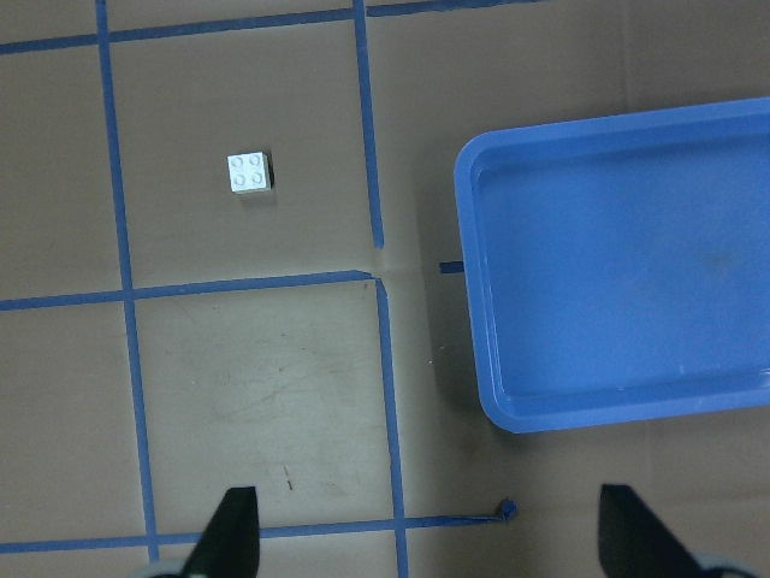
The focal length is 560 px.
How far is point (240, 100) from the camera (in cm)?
52.5
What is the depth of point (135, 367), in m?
0.537
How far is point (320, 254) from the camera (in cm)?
52.8
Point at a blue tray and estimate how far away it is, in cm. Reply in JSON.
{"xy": [616, 231], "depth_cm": 51.4}
